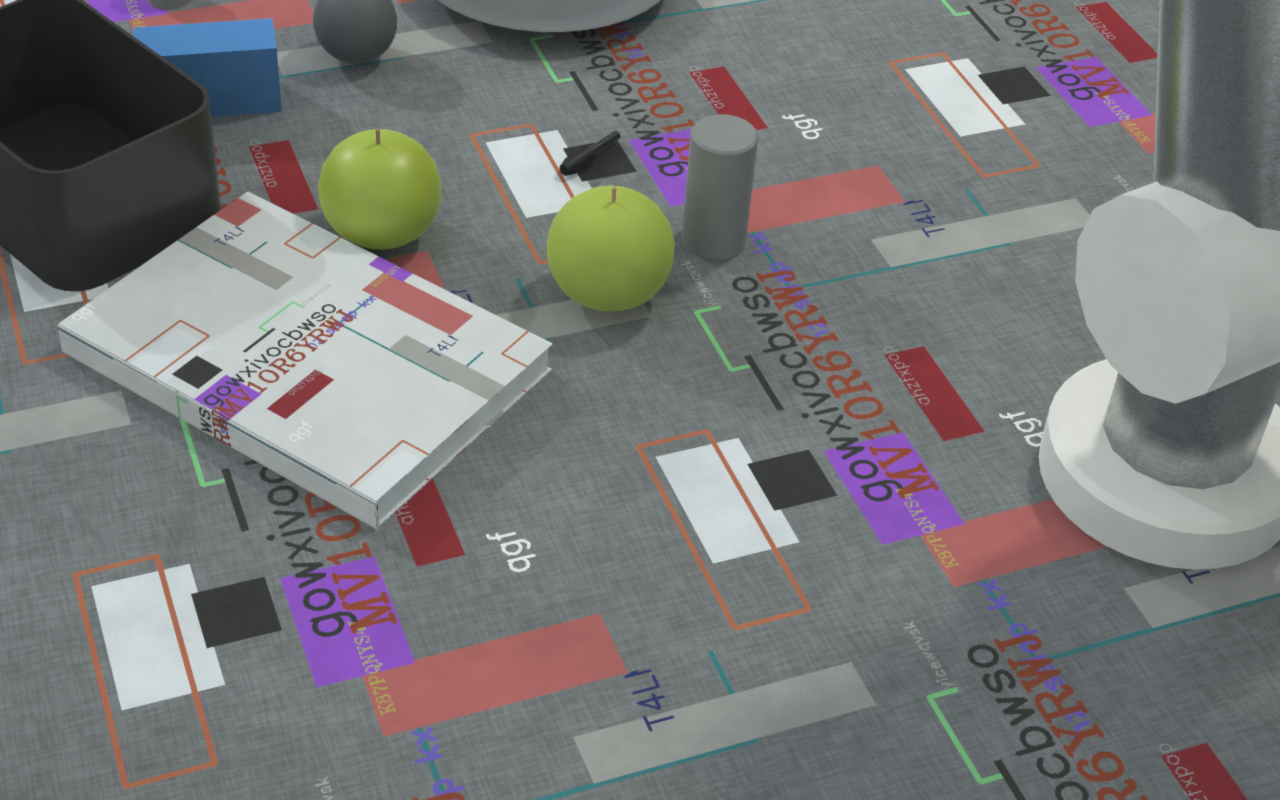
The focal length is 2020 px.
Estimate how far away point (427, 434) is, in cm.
108.9
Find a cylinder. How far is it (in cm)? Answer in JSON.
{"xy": [719, 186], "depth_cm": 120.7}
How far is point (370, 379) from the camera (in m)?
1.119
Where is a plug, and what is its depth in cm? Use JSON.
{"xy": [586, 155], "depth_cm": 130.0}
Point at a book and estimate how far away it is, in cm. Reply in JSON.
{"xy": [308, 355], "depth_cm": 113.0}
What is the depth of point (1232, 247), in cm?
95.5
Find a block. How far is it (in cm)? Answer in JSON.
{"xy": [224, 61], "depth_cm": 130.0}
